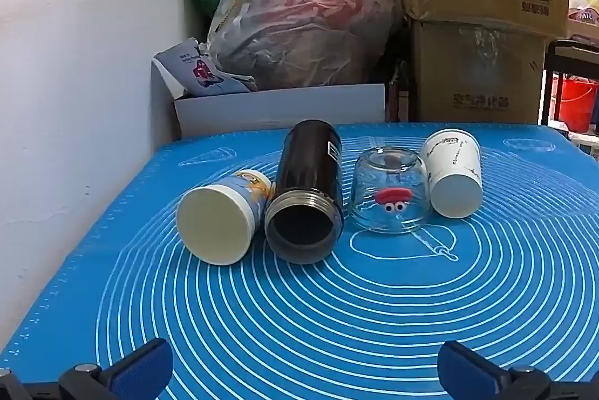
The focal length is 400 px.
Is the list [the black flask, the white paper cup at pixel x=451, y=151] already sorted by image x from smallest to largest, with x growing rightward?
yes
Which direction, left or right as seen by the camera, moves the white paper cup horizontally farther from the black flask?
right
